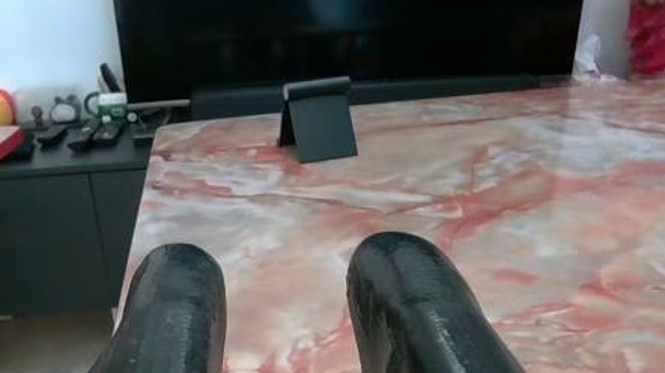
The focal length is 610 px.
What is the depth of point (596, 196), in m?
0.497
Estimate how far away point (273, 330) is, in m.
0.355
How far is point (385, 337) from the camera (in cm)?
8.0
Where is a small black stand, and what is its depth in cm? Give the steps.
Position in the image: (316, 124)
Edges: (311, 82), (319, 159)
Size in the image = √((319 − 311)² + (159 − 82)²) = 77 px
Physical size ≈ 8.2 cm
Depth = focal length × physical size ÷ size in the image = 610 × 8.2 ÷ 77 = 65.0 cm
